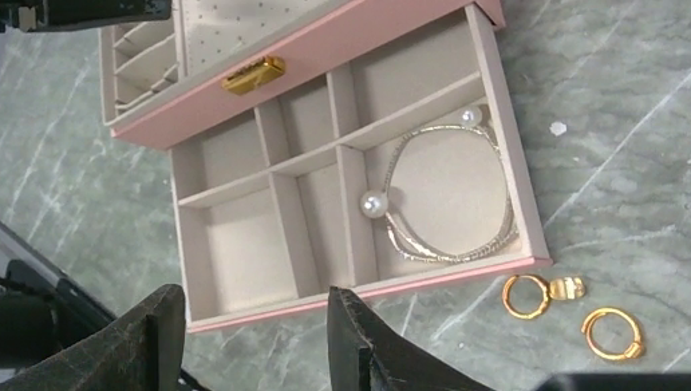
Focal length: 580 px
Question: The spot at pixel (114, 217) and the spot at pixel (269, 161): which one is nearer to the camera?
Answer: the spot at pixel (269, 161)

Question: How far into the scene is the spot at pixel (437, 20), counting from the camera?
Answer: 12.7 inches

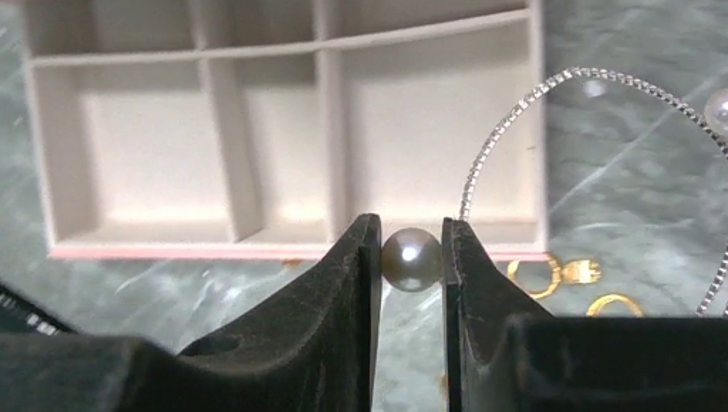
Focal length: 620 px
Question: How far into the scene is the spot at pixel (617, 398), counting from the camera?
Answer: 1.2 inches

